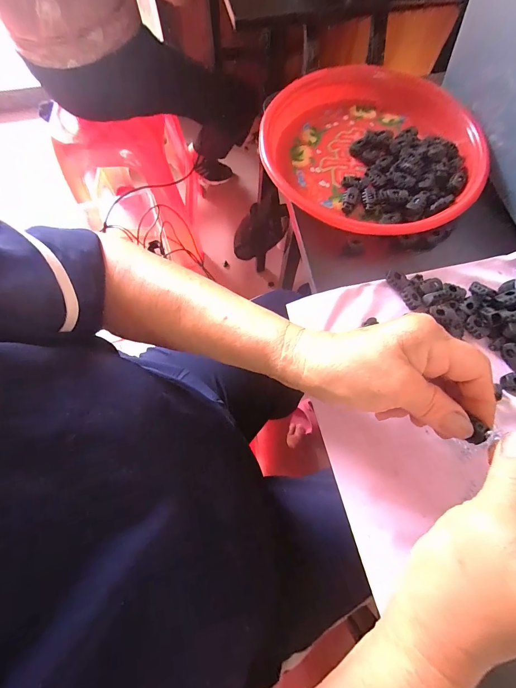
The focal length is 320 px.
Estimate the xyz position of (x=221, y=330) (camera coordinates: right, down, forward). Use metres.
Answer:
(-0.028, -0.010, 0.238)

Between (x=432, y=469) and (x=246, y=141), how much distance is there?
4.881 ft

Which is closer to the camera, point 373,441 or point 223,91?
point 373,441

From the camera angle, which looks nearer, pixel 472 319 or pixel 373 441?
pixel 373 441

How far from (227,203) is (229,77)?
54.9cm

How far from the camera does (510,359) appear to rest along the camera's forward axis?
274 millimetres

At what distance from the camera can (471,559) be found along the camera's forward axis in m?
0.145

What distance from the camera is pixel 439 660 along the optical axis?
148mm

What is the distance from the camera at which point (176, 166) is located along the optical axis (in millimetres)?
1245

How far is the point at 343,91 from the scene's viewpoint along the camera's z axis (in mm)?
385

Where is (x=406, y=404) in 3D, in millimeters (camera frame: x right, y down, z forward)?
(91, 37, 193)

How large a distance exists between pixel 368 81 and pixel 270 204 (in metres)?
0.493

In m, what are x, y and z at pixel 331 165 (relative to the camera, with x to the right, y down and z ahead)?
(0.085, -0.205, 0.361)

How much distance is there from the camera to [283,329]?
0.226 meters

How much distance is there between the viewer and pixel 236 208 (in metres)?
1.387

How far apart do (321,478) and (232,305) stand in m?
0.325

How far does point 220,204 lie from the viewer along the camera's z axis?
1378mm

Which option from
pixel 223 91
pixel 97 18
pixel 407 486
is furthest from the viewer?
pixel 223 91

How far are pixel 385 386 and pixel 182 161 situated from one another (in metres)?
1.322

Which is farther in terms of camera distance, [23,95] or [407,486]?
[23,95]

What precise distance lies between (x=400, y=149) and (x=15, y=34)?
0.791 metres

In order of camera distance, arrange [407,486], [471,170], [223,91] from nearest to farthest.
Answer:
[407,486] → [471,170] → [223,91]

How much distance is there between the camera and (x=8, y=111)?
138.0 cm
